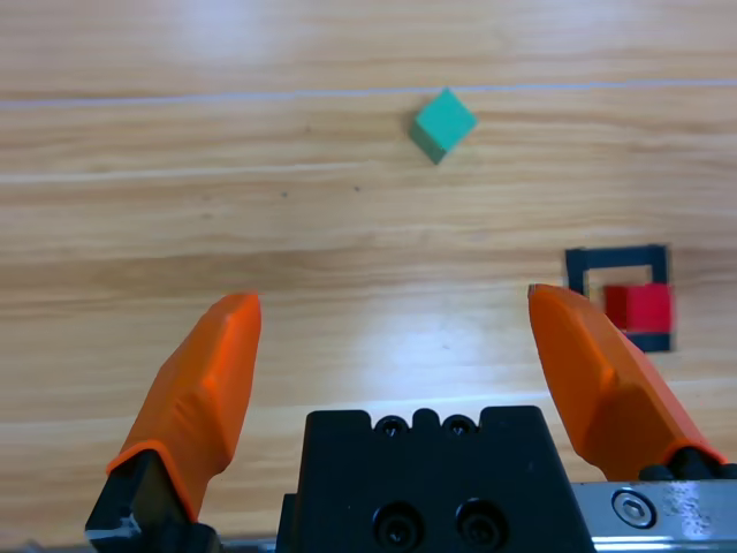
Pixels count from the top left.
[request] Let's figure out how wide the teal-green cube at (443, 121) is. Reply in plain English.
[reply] 5.0 cm
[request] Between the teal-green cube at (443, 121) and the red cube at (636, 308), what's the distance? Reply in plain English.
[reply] Around 22.8 cm, point to point.
